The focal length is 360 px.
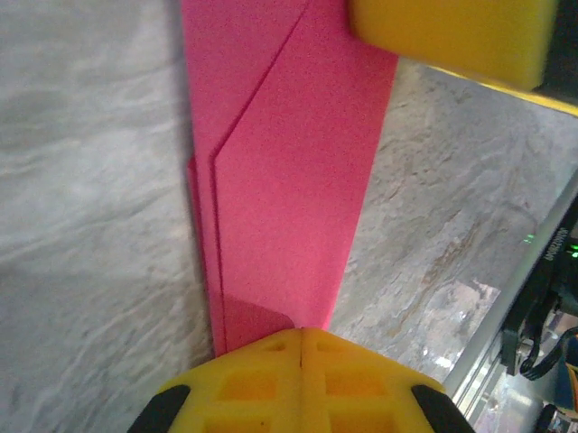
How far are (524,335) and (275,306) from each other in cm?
27.5

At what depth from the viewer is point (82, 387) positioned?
0.059 metres

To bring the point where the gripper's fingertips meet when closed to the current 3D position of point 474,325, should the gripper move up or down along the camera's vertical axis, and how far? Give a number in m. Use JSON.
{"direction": "down", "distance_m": 0.029}

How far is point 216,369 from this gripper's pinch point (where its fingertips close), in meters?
0.029

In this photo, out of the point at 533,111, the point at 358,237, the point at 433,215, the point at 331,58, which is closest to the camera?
the point at 331,58

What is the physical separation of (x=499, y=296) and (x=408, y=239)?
5.94 inches

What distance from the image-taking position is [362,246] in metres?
0.106

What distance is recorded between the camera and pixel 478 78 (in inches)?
2.50

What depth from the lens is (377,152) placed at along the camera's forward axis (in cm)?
10.0

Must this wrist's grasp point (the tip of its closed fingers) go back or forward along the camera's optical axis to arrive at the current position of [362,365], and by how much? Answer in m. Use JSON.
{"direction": "back", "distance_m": 0.022}

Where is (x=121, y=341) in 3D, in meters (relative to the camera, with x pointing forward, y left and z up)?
(0.062, 0.030, -0.022)

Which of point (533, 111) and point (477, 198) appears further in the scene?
point (533, 111)

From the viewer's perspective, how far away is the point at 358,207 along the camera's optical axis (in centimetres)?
9.6

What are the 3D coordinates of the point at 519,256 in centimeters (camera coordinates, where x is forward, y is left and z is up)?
(24.1, -15.5, -2.7)

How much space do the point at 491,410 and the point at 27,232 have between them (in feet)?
1.132

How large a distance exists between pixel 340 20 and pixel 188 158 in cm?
4.4

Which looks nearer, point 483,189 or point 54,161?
point 54,161

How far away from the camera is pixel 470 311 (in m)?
0.195

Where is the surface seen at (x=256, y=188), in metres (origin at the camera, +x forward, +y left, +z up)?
(0.071, 0.007, 0.006)

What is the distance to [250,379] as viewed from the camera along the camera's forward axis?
71 mm

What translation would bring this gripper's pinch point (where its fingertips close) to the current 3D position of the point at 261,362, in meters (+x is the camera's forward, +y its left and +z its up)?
(-0.020, 0.008, 0.005)

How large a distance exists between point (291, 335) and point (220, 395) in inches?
1.01

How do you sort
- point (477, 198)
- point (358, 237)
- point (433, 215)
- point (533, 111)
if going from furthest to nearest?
point (533, 111), point (477, 198), point (433, 215), point (358, 237)

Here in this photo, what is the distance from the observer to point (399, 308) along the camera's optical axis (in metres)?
0.133

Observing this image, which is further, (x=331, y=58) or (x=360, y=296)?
(x=360, y=296)

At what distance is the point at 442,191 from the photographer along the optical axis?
133 millimetres

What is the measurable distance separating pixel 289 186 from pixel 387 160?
0.134 ft
